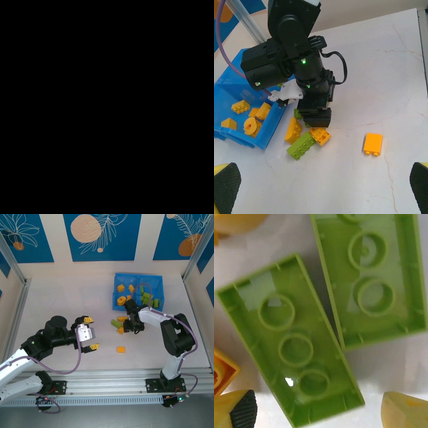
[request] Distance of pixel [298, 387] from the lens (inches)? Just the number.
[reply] 3.3
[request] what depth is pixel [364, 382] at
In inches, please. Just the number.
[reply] 3.9
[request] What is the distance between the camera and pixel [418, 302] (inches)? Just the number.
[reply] 3.0
